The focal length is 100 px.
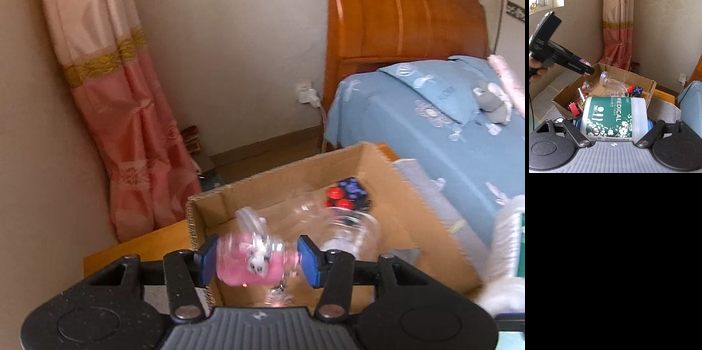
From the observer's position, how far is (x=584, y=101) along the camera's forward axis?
281mm

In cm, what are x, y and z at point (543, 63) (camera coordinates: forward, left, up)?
(15.3, 14.1, 4.7)

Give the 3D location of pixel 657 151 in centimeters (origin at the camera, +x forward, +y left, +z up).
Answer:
(4.4, -2.4, -3.7)

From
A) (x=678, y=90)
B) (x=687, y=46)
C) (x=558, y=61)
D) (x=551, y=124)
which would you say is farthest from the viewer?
(x=678, y=90)

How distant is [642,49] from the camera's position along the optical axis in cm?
98.1

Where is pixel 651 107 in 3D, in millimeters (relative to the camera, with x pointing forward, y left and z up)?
(342, -133, -76)

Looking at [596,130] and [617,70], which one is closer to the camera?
[596,130]

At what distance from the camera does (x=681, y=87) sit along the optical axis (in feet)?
3.32

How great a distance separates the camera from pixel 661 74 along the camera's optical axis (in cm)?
105.9

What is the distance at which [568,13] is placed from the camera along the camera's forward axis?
0.39 metres

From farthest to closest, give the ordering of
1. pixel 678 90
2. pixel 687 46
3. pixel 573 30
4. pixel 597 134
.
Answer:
pixel 678 90 > pixel 687 46 > pixel 573 30 > pixel 597 134

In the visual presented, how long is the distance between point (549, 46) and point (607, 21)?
0.63 meters

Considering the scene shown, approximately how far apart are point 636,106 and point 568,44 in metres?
0.57

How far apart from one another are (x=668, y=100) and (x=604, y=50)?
2.345 feet

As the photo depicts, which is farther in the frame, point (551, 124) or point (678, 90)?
point (678, 90)

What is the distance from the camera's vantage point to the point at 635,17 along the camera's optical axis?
0.79 m

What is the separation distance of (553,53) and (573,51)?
48.5 centimetres

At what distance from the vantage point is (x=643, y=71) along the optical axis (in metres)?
1.15

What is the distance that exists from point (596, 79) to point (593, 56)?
455mm

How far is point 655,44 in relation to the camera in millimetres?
886

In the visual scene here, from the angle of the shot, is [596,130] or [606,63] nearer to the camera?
[596,130]

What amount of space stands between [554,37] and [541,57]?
371 mm

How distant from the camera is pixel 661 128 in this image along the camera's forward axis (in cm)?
7.4
